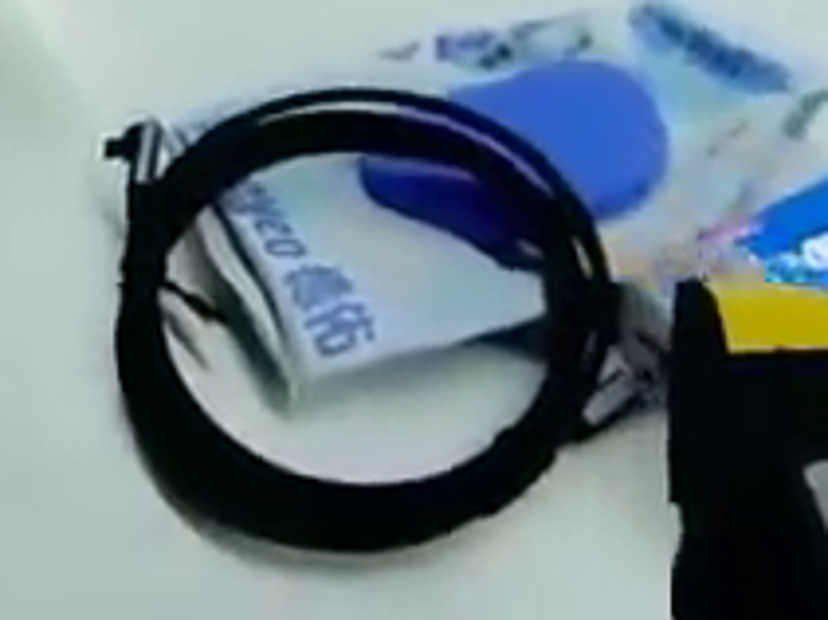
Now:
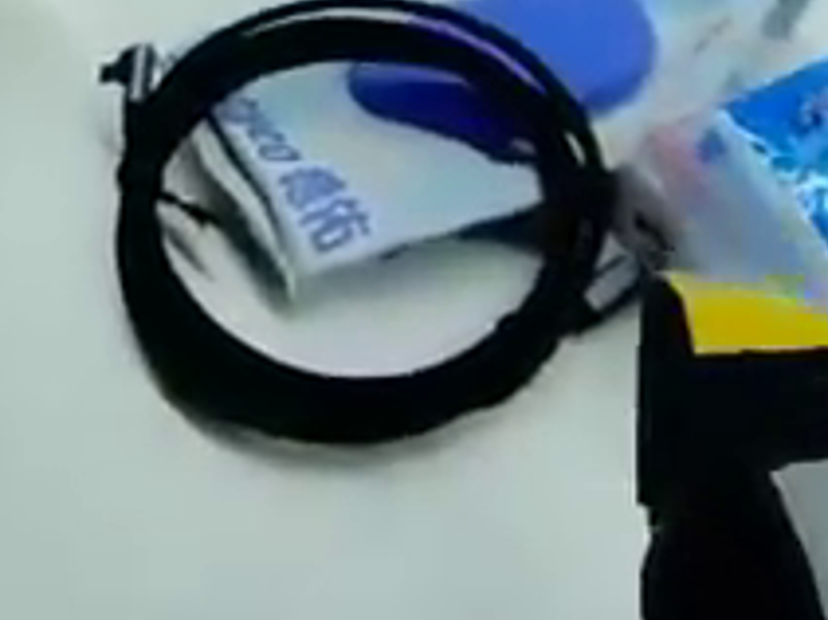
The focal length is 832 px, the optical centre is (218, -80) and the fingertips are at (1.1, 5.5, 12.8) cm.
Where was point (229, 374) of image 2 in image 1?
[226, 475]
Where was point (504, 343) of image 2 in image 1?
[502, 456]
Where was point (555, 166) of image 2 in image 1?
[561, 275]
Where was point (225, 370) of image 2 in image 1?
[222, 471]
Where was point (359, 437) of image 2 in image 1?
[354, 546]
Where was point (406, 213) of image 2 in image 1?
[411, 320]
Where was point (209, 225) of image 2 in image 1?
[213, 321]
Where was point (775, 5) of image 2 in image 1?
[790, 111]
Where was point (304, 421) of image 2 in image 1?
[300, 528]
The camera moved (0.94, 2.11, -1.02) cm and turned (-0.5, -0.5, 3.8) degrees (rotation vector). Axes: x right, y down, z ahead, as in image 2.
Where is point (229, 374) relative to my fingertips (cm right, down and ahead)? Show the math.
Same point in image 1: (226, 475)
Lens distortion: too large to triangulate
Depth by eye ≈ 17.1 cm
Right of the camera ≈ 0.2 cm
Down from the camera ≈ 10.5 cm
Offset = (right, down, depth) - fingertips = (0.2, 10.5, 17.1) - (1.1, 5.5, 12.8) = (-0.9, 5.0, 4.3) cm
Would closing now pinch that exact spot? no
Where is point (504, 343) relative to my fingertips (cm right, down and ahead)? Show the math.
Same point in image 1: (502, 456)
Lens distortion: too large to triangulate
Depth by eye ≈ 16.4 cm
Right of the camera ≈ 6.5 cm
Down from the camera ≈ 9.6 cm
Offset = (right, down, depth) - fingertips = (6.5, 9.6, 16.4) - (1.1, 5.5, 12.8) = (5.4, 4.1, 3.6) cm
Would closing now pinch that exact spot? no
